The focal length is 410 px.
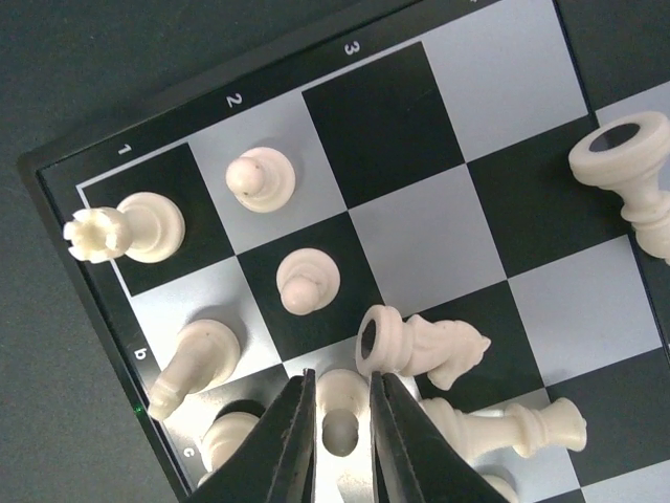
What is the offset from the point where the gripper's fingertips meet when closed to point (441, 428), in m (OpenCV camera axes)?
(0.024, 0.009, 0.002)

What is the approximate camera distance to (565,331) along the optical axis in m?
0.106

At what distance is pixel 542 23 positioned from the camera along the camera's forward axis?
96 mm

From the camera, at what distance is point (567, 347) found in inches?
4.18

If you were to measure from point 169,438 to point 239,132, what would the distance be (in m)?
0.088

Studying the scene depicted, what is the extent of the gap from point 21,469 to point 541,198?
0.601 ft

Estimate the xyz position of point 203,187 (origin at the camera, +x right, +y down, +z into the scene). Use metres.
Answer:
(-0.033, -0.017, 0.105)

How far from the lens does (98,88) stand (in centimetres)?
11.8

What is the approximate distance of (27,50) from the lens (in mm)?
118

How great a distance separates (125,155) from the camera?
0.105 m

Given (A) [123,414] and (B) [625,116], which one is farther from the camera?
(A) [123,414]

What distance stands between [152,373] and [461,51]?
0.116 m

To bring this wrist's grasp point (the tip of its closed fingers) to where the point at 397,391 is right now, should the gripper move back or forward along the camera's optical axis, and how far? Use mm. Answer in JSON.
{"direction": "back", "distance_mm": 17}

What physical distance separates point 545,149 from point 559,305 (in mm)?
40

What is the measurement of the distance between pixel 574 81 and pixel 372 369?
0.084 m

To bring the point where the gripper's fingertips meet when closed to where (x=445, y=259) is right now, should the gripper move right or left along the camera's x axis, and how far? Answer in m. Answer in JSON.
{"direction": "right", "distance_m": 0.027}

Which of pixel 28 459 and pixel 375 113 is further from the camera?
pixel 28 459

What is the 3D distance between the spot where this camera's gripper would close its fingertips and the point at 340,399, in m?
0.006

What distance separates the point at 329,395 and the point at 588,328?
0.069 metres

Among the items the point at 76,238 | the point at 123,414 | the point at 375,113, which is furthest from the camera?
the point at 123,414

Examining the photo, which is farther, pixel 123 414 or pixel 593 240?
pixel 123 414

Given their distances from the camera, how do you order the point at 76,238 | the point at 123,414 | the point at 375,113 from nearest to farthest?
the point at 76,238 → the point at 375,113 → the point at 123,414

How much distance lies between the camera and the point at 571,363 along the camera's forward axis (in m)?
0.107

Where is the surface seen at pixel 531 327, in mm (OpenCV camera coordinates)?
(52, 19, 106)

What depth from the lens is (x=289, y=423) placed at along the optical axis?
0.067 metres

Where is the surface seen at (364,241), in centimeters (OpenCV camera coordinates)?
(0.9, -0.3, 10.5)

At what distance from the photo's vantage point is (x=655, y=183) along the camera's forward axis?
0.293 feet
